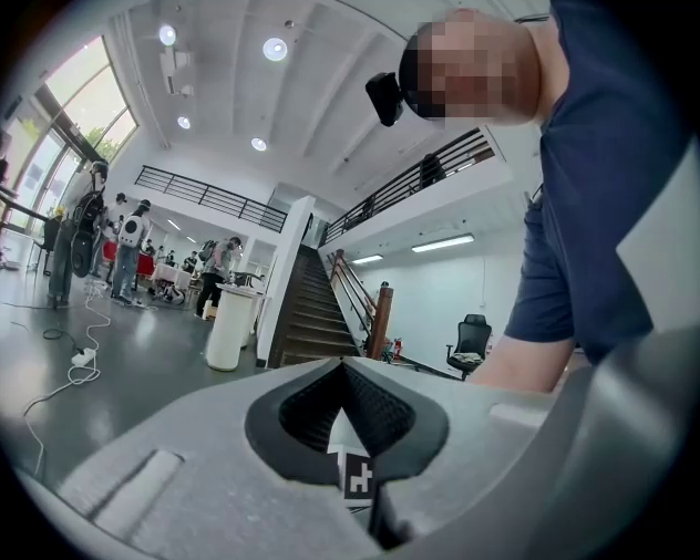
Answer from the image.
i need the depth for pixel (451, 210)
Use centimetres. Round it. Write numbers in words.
Two hundred one centimetres
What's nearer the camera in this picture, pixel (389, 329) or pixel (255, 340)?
Pixel (255, 340)
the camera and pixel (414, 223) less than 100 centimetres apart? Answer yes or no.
No
